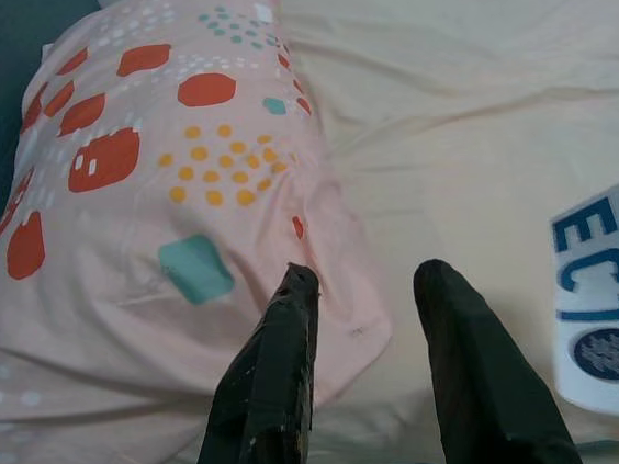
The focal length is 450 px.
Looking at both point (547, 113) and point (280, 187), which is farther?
point (547, 113)

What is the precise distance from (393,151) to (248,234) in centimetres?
28.3

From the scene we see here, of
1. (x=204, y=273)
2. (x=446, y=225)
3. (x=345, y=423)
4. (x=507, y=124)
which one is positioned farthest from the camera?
(x=507, y=124)

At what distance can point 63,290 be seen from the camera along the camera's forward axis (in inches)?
12.89

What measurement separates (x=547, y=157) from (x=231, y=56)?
0.37m

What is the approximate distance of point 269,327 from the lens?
0.258ft

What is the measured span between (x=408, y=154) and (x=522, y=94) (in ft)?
0.59

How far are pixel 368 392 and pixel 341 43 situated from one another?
0.53 m

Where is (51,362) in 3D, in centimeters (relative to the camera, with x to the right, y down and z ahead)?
(-18.6, 9.4, 32.3)

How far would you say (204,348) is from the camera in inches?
12.29

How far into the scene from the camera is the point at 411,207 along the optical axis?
0.49 meters

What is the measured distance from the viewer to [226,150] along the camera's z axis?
0.37 metres

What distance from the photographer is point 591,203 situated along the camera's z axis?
306 mm

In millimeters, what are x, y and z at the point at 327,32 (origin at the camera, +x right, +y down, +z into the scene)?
(28, -320, 723)

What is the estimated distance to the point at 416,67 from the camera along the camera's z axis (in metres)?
0.63

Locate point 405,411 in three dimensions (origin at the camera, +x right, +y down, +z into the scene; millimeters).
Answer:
(83, 156, 381)

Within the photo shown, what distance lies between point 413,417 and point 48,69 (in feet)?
1.82

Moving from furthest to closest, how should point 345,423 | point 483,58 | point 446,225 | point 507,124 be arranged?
1. point 483,58
2. point 507,124
3. point 446,225
4. point 345,423

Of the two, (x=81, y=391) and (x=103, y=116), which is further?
(x=103, y=116)

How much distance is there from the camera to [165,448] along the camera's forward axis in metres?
0.38

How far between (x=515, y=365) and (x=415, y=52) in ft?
2.19

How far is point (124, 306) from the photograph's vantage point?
1.040ft
